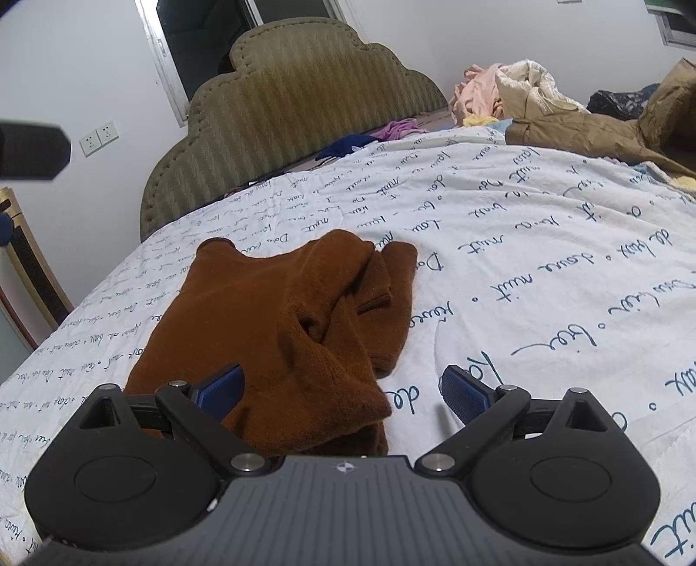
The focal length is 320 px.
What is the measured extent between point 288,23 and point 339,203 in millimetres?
1461

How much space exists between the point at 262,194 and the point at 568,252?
0.646 m

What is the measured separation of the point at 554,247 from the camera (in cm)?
22.3

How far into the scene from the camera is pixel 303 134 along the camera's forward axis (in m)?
1.464

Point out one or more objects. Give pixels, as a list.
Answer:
- small brown knit garment (278, 313)
- wooden chair (26, 269)

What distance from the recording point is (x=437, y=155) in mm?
515

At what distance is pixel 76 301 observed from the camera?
41.56 inches

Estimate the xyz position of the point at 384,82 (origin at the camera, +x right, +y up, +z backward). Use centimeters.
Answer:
(24.1, 125.6, -165.7)

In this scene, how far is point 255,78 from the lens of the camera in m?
1.238

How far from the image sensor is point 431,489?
0.159 feet

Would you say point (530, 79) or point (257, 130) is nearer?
point (530, 79)

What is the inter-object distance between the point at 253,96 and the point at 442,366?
59.46 inches

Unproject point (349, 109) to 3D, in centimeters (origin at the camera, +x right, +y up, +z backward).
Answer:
(3.1, 99.4, -157.3)

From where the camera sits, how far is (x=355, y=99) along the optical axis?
5.174ft

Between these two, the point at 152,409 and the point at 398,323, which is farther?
the point at 398,323

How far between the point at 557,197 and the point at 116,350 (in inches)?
21.23

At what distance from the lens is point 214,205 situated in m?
0.787

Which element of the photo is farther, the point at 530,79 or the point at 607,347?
the point at 530,79
